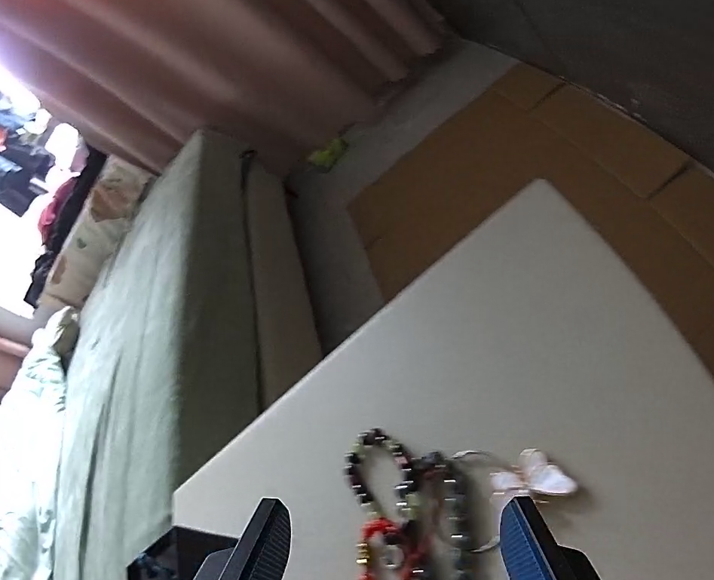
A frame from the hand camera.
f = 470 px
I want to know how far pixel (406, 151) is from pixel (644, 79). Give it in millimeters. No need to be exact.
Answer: Approximately 755 millimeters.
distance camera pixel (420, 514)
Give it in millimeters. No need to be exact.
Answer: Roughly 207 millimeters from the viewpoint.
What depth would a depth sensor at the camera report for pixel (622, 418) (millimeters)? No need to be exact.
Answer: I'd say 165 millimeters.
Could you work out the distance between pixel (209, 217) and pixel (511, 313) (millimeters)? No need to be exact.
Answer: Around 876 millimeters, point to point.
